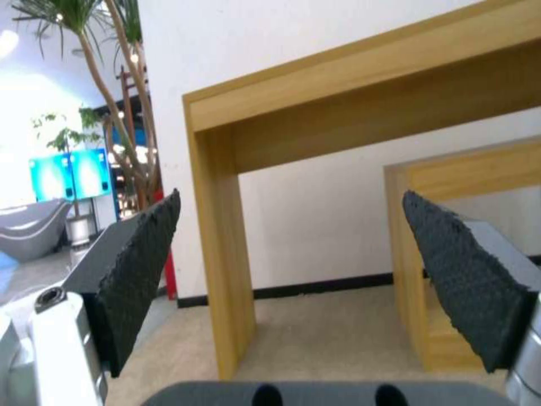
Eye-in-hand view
<question>quick q: the point at 202,48 farther from cam than the point at 384,139? (yes/no)</question>
<answer>yes</answer>
<question>quick q: the point at 190,287 farther from cam than the point at 376,248? (yes/no)</question>
<answer>yes</answer>
<question>How far does the point at 232,61 lie from the point of view of this shot? No need to be exact.</question>
<answer>1.5 m</answer>
<question>The point at 190,287 to the point at 384,139, how far? No need to be exact.</question>
<answer>1.2 m</answer>
